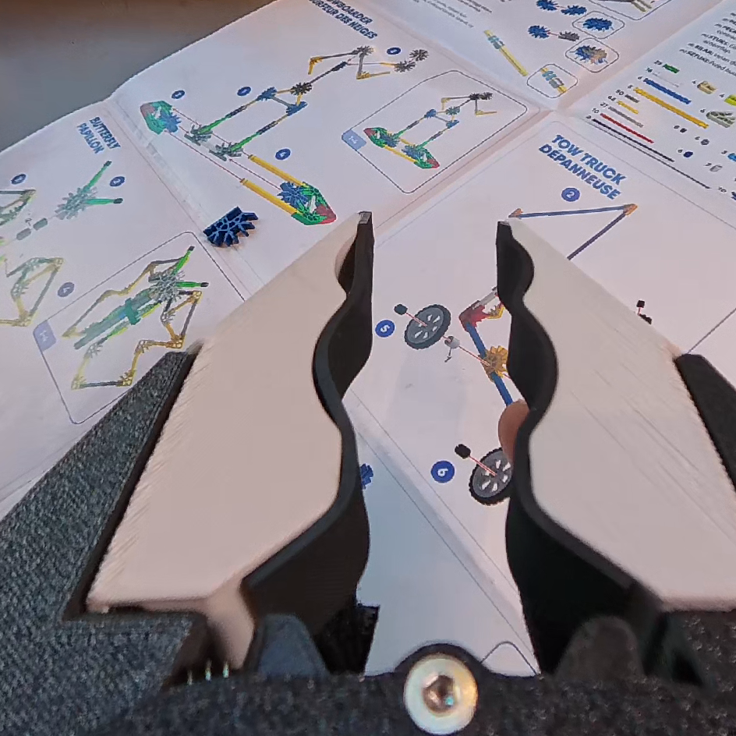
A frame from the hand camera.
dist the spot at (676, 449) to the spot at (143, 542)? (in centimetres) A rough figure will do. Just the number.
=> 6
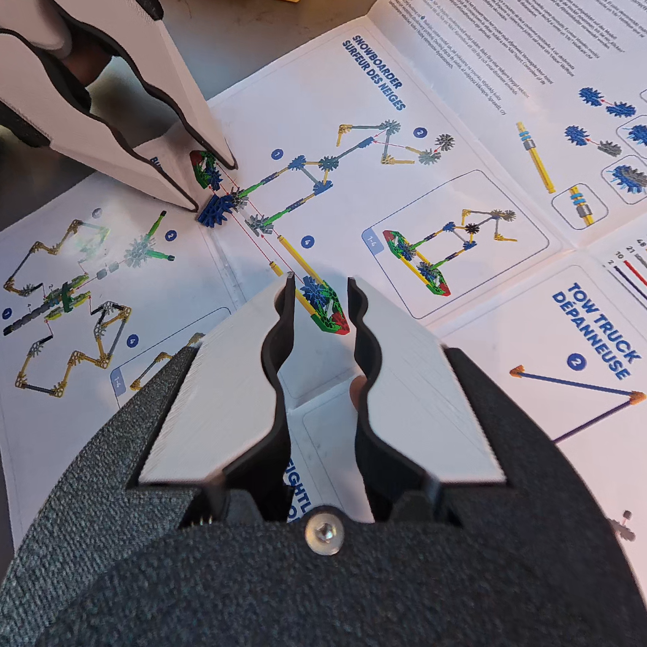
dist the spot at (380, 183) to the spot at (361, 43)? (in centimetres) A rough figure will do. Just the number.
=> 10
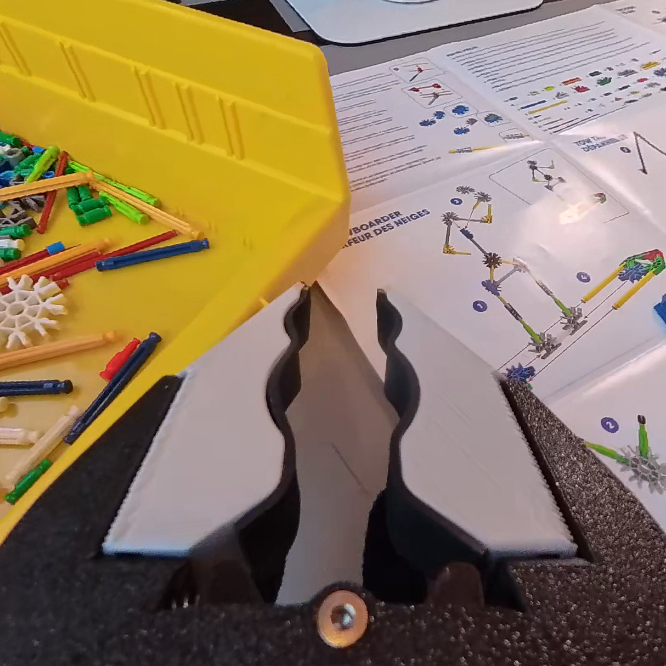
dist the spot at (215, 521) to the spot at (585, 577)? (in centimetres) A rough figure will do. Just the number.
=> 5
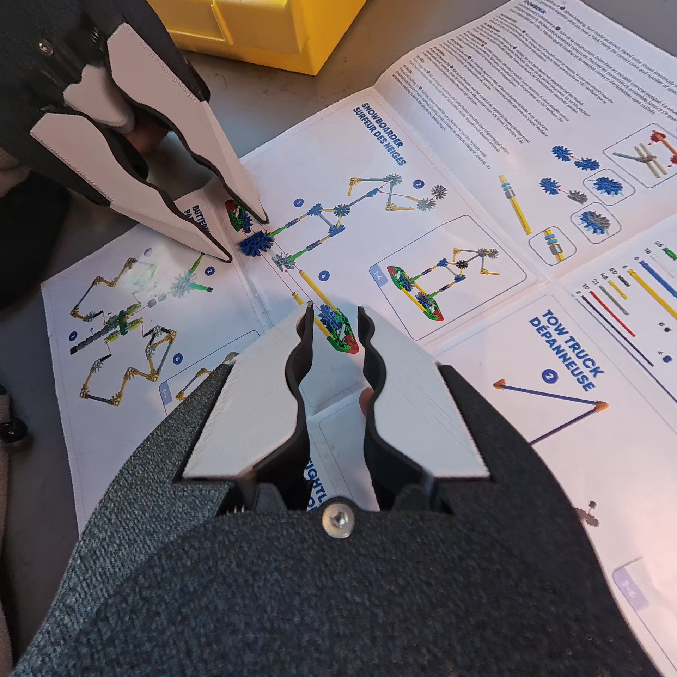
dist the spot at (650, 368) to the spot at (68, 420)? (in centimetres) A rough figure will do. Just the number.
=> 32
